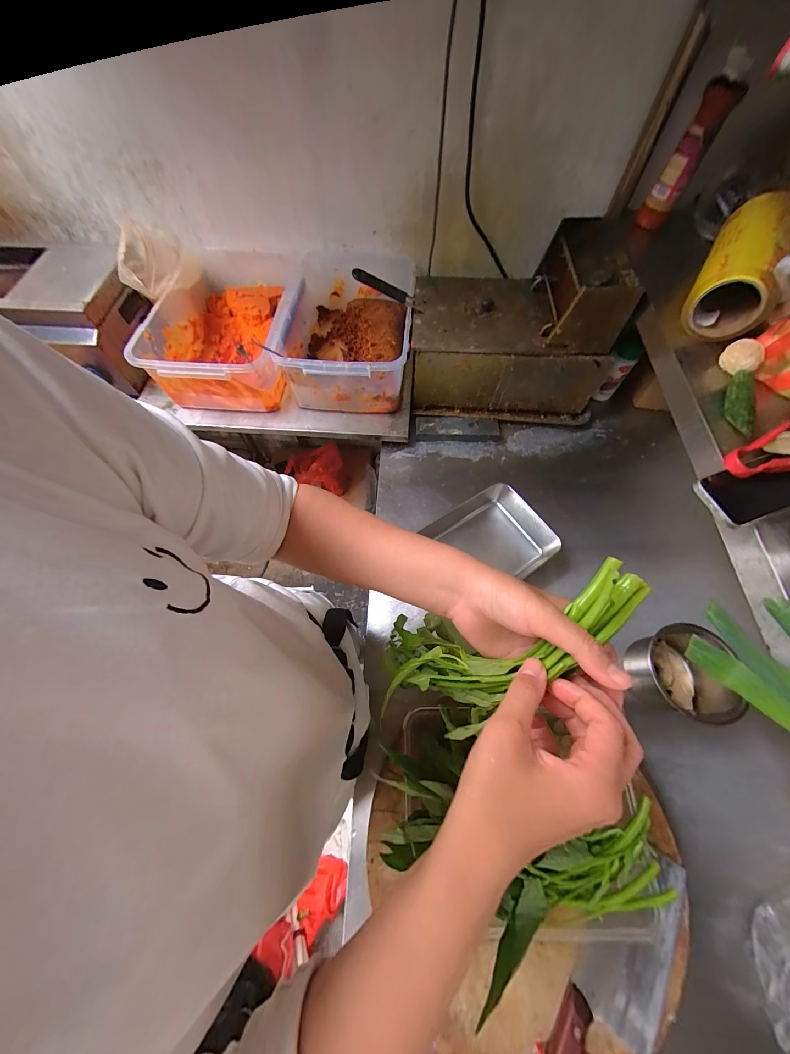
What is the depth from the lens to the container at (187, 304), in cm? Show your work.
Edge pixels: (125, 347), (284, 347)
Physical span across the view ≈ 39.1 cm
Span in pixels = 284 − 125 = 159 px
Focal length ≈ 330 px
Depth = focal length × physical span ÷ span in pixels = 330 × 39.1 ÷ 159 = 81.2 cm
